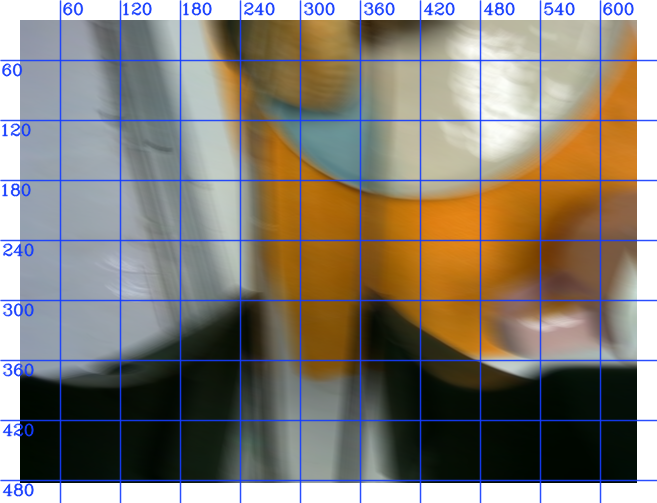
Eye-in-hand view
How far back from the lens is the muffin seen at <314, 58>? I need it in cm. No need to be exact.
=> 19cm
